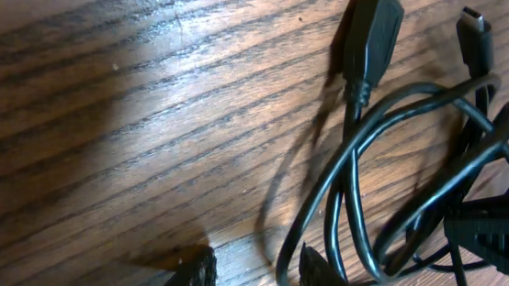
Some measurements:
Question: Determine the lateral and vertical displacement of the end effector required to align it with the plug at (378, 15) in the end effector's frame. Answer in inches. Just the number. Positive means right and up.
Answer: [1.5, 2.8]

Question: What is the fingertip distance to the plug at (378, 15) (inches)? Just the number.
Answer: 3.4

